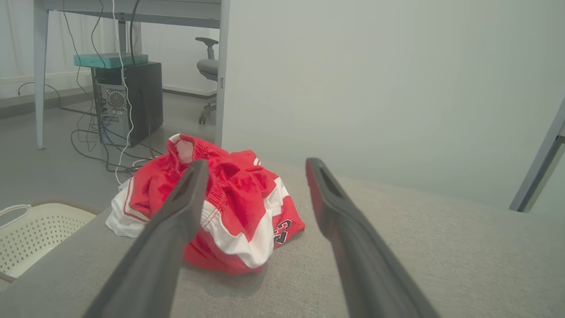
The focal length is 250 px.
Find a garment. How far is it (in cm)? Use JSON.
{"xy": [251, 220], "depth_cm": 26.1}
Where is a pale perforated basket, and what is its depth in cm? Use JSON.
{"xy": [5, 249], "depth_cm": 61.6}
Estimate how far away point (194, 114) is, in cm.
237.8
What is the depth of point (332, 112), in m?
0.750
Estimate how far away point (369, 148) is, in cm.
75.7
